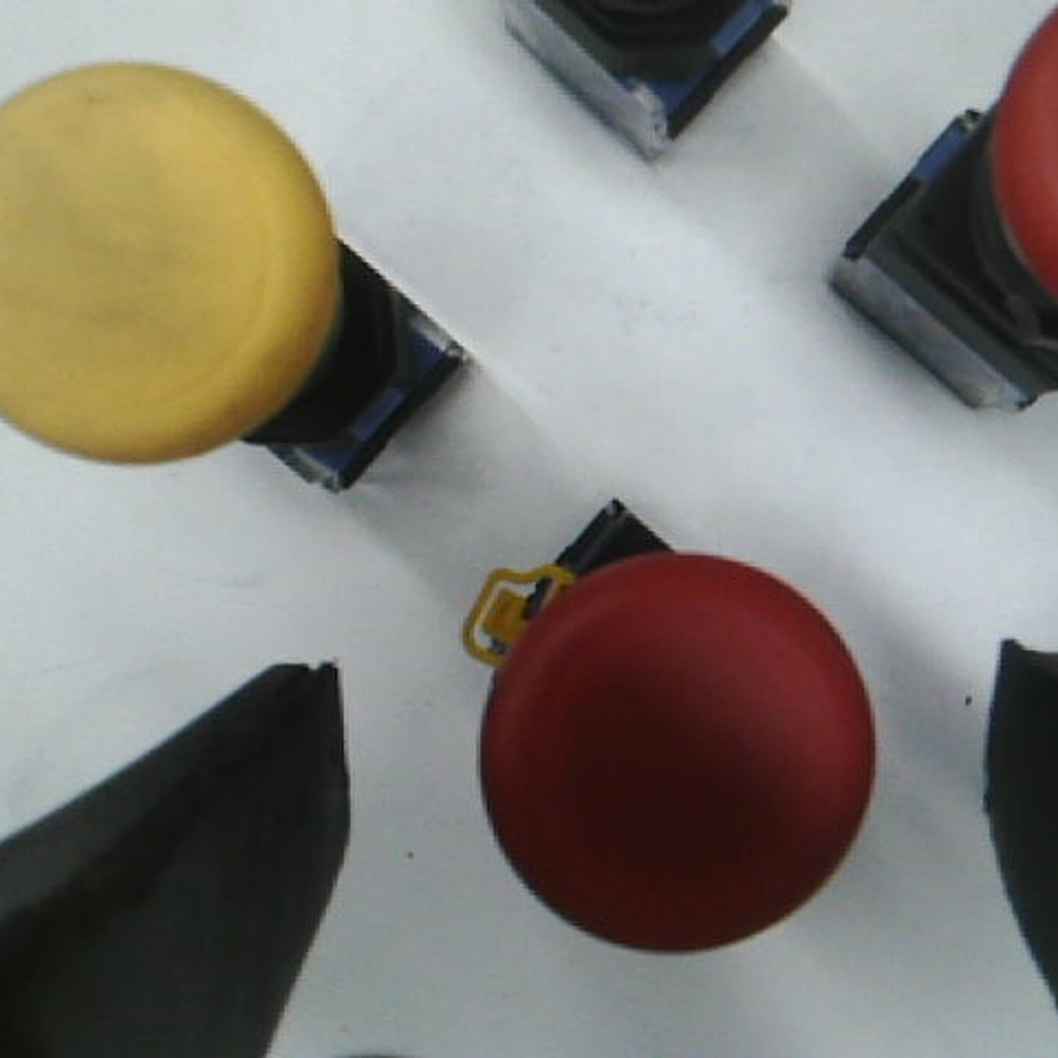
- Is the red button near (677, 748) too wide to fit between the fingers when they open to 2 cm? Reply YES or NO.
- YES
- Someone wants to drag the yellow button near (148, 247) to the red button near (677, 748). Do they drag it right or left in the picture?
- right
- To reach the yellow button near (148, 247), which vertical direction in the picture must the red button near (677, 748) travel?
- up
